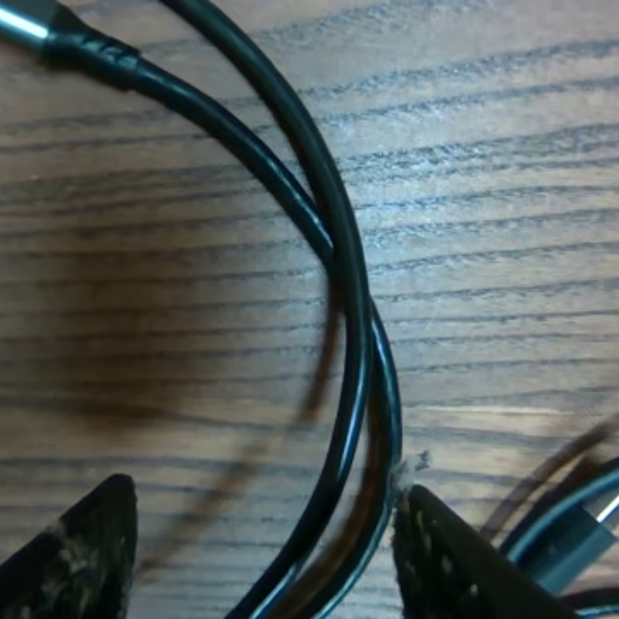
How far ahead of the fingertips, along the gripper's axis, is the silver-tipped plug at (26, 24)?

4.3 centimetres

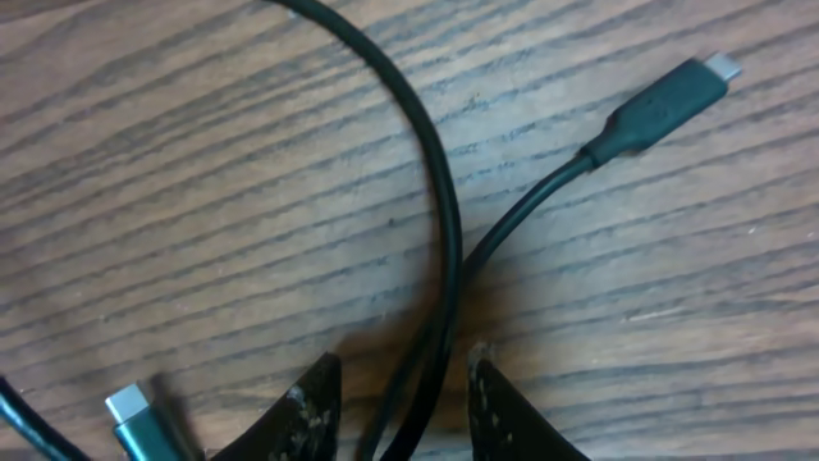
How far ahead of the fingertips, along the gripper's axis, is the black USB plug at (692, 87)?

3.4 centimetres

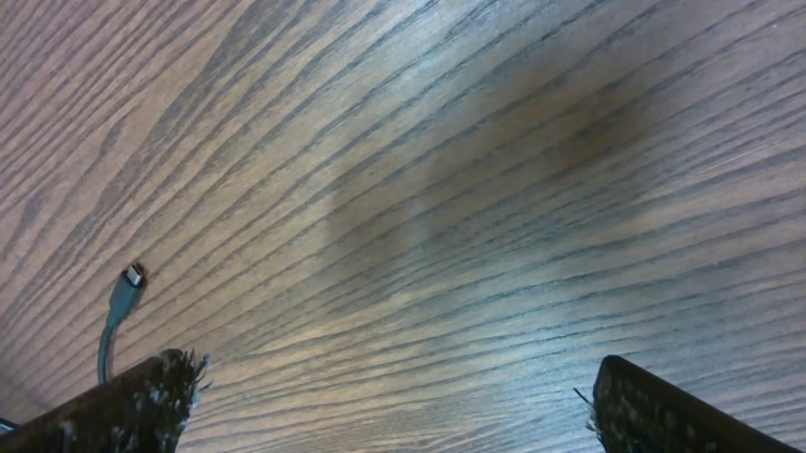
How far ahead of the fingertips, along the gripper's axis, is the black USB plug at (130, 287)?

10.0 centimetres

